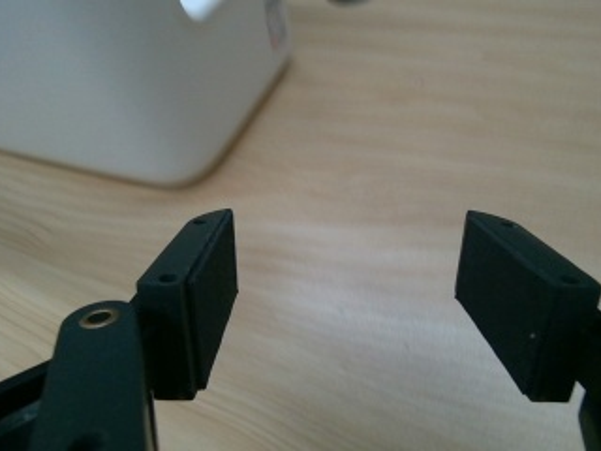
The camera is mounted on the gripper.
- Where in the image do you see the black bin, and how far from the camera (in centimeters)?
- There isn't a black bin in this view.
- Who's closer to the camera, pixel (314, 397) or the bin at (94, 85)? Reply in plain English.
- Pixel (314, 397), I think.
